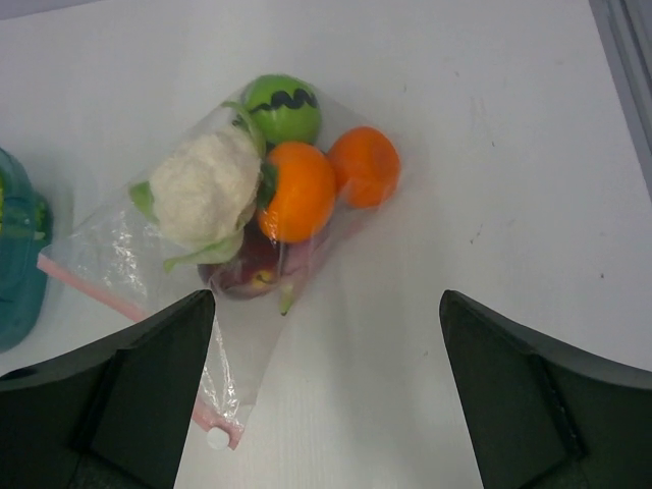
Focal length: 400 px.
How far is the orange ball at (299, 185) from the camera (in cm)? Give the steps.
True span ≈ 8.4 cm
Endpoints: (289, 243), (307, 144)
Apparent span = √((307 − 289)² + (243 − 144)²) = 101 px
Depth = focal length × true span ÷ apparent span = 400 × 8.4 ÷ 101 = 33.3 cm
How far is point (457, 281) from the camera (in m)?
0.393
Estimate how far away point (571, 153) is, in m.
0.408
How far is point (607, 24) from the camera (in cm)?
44.7
